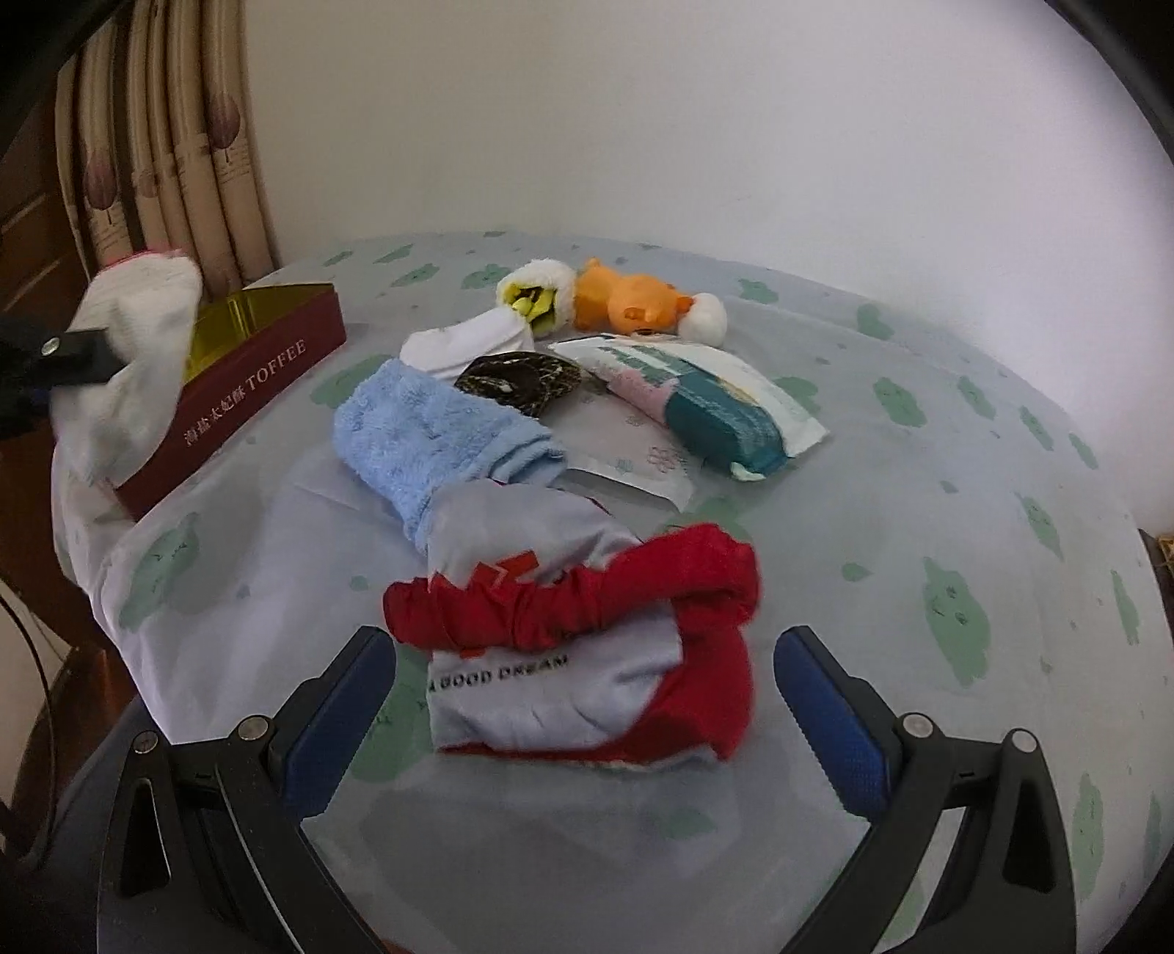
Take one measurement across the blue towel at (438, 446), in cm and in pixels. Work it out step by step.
Real span ≈ 6.3 cm
Endpoints: (380, 496), (492, 401)
Span in the image = √((492 − 380)² + (496 − 401)²) = 147 px
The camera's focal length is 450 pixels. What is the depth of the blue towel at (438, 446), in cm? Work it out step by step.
Distance from the camera = focal length × real span ÷ span in the image = 450 × 6.3 ÷ 147 = 19.3 cm
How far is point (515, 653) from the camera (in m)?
0.12
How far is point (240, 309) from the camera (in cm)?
34.0
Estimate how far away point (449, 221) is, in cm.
55.5
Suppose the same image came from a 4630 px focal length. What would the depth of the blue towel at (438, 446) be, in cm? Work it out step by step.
Distance from the camera = focal length × real span ÷ span in the image = 4630 × 6.3 ÷ 147 = 198.4 cm
